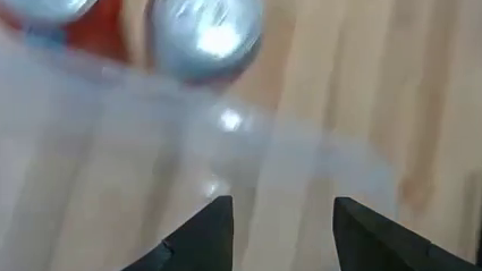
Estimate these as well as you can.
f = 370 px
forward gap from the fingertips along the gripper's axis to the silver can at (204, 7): 9.8cm
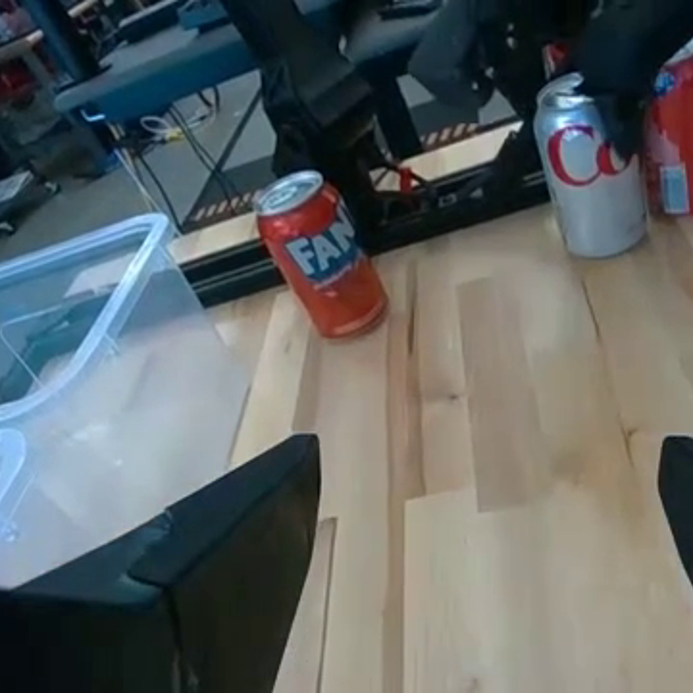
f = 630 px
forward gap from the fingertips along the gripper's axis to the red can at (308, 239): 34.2cm
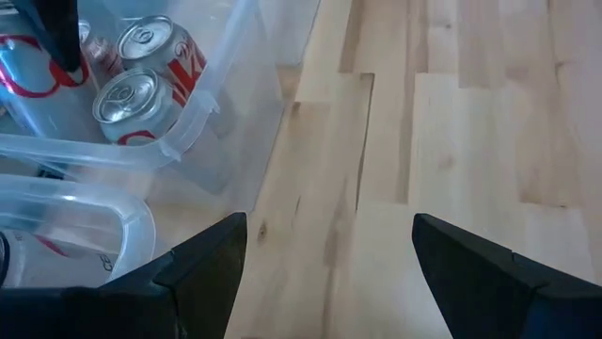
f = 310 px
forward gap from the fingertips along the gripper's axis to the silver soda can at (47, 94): 14.2cm
